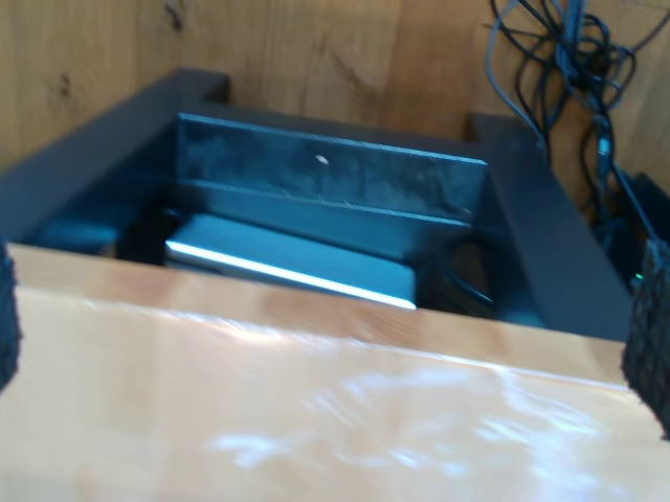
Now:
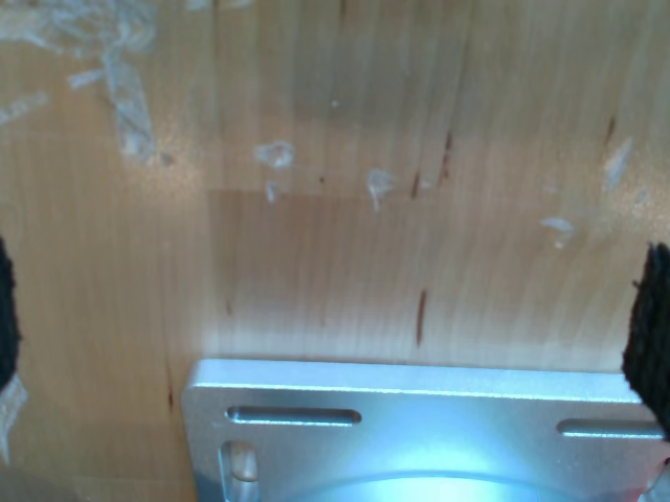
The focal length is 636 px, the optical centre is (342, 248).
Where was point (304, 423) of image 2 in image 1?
out of view
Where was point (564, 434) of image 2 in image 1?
out of view
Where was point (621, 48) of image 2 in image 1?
out of view
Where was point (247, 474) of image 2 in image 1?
out of view
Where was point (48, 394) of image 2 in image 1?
out of view
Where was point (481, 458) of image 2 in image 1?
out of view
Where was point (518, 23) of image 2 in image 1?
out of view
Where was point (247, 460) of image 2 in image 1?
out of view
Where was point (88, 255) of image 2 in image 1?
out of view
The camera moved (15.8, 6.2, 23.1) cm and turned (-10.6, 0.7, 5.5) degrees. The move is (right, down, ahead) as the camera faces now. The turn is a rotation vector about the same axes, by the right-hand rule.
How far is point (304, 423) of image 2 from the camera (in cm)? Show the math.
Same point in image 1: out of view, so can't triangulate
Depth by eye ≈ 14.9 cm
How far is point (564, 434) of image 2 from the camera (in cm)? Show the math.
Same point in image 1: out of view, so can't triangulate
Depth by eye ≈ 14.9 cm
